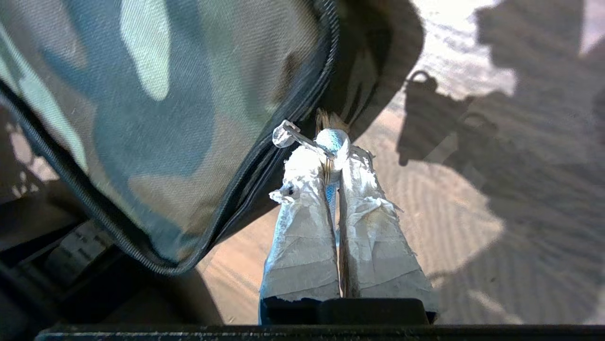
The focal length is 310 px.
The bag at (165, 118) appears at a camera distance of 167 millimeters.
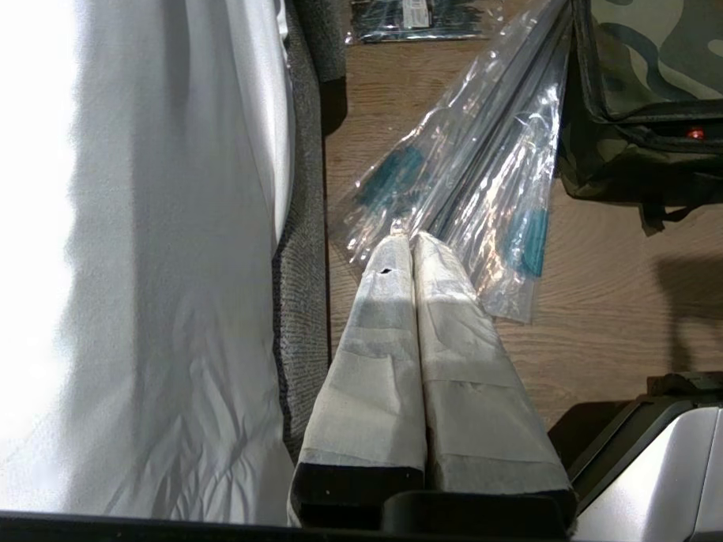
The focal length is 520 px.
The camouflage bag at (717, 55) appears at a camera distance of 530 millimeters.
